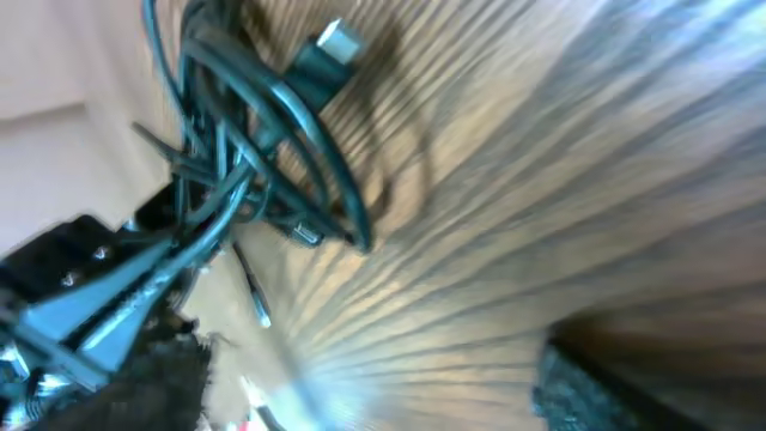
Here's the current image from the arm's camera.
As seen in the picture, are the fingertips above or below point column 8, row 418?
The fingertips appear above point column 8, row 418 in the picture.
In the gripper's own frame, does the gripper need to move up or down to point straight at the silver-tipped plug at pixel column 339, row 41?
The gripper should go up.
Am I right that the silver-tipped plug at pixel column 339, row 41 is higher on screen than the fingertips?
Yes.
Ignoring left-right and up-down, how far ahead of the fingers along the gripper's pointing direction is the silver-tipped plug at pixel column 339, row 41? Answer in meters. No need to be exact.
About 0.03 meters, forward only.
